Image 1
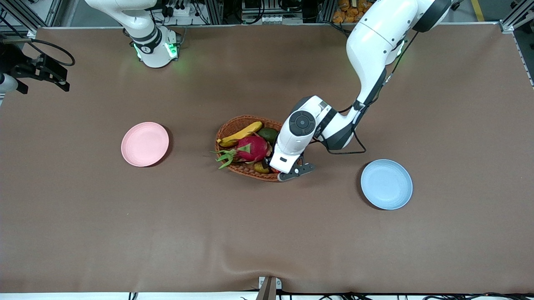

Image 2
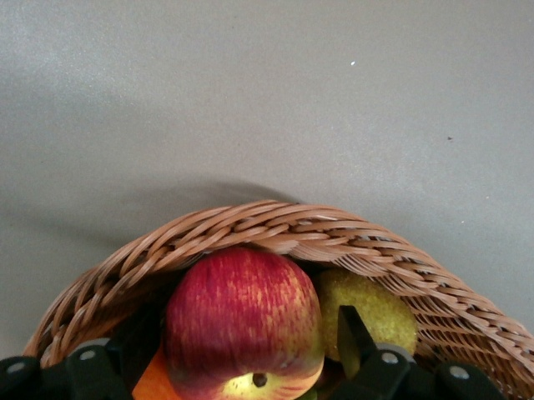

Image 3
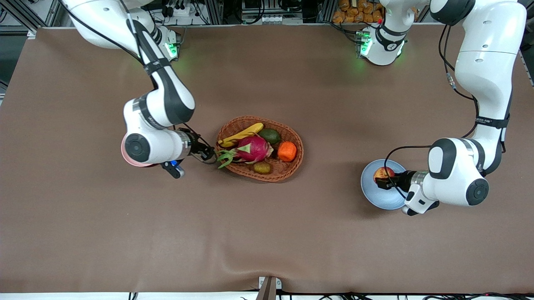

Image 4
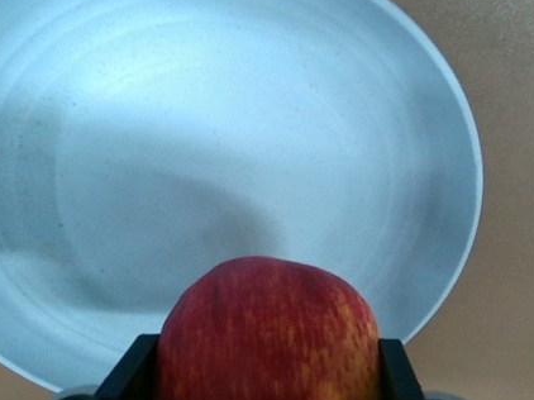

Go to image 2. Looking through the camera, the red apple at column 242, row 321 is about 12 centimetres away.
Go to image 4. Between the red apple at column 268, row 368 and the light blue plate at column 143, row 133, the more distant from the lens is the light blue plate.
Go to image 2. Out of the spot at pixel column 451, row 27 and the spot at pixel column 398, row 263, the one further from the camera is the spot at pixel column 451, row 27.
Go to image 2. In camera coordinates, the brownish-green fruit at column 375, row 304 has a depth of 17 centimetres.
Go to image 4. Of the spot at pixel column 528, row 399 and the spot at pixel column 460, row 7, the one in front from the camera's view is the spot at pixel column 460, row 7.
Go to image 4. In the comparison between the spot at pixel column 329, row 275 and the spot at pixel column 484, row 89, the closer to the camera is the spot at pixel column 329, row 275.
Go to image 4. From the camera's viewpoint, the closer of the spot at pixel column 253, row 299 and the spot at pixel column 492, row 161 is the spot at pixel column 253, row 299.
